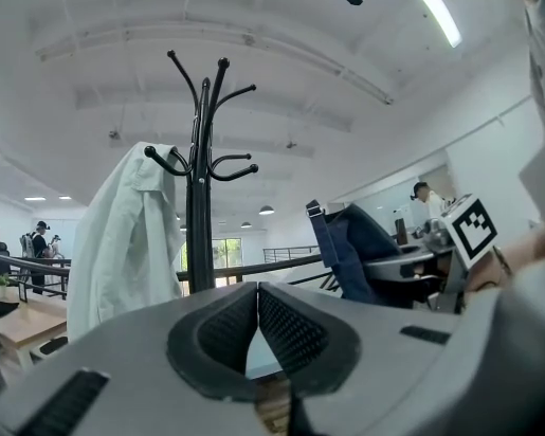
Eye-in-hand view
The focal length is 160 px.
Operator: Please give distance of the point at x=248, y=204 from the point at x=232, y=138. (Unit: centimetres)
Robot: 281.0 centimetres
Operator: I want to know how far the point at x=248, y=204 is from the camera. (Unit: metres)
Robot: 5.776 metres
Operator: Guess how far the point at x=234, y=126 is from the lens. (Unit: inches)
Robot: 117.3 inches
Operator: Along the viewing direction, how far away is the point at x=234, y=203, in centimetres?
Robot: 562.7 centimetres
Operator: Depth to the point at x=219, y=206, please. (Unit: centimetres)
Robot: 557.3 centimetres
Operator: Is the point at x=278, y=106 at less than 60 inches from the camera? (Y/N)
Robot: N
